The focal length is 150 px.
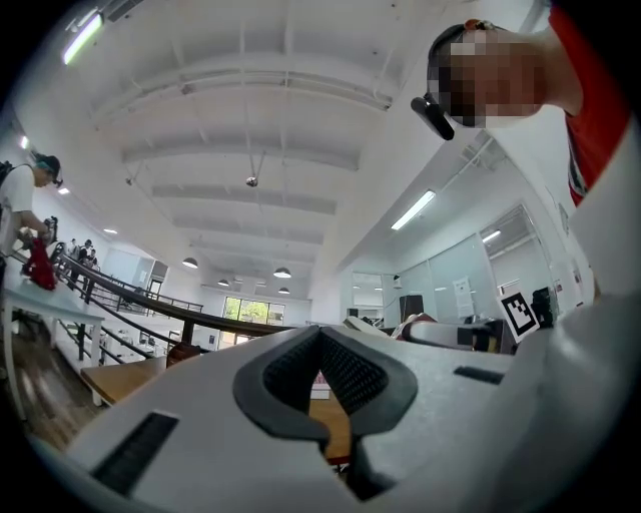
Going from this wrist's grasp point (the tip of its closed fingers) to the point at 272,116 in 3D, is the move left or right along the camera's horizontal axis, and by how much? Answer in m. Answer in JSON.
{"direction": "left", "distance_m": 0.729}

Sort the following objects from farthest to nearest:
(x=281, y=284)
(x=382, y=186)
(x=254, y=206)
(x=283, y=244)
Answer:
1. (x=281, y=284)
2. (x=283, y=244)
3. (x=254, y=206)
4. (x=382, y=186)

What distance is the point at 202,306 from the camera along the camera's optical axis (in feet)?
21.754

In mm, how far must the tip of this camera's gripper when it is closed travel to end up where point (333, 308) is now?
4140

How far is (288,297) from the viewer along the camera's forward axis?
739.7 centimetres

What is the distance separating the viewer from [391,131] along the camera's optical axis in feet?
4.687

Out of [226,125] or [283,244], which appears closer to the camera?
[226,125]

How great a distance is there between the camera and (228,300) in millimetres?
7189

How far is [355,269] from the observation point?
4054 millimetres

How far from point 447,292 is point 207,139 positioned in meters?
5.383

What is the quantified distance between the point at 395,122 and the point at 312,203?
8.847 ft

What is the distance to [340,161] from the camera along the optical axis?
246.1cm

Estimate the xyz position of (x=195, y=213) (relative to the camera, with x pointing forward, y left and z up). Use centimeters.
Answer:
(393.3, 394.4, 127.9)

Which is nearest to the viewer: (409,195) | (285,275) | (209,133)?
(409,195)

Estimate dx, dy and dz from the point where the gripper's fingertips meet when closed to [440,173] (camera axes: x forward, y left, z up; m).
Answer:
(0.908, -1.041, 0.754)

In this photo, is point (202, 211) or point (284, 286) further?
point (284, 286)

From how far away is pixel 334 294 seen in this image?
13.340 ft

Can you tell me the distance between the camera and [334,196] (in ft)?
11.587

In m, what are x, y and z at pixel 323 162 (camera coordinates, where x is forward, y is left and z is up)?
(2.408, -0.056, 1.600)

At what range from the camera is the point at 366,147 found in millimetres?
2162

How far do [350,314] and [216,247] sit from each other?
584.2 cm

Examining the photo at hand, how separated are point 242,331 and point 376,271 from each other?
3930 millimetres

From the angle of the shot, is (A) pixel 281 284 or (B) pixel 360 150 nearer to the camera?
(B) pixel 360 150

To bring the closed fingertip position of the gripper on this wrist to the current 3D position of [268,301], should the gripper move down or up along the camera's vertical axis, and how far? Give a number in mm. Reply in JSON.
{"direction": "down", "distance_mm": 2305}

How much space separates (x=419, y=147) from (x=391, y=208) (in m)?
0.651

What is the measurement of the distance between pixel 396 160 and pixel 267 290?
7417 mm

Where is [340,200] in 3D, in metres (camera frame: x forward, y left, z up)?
(3.626, -0.504, 1.328)
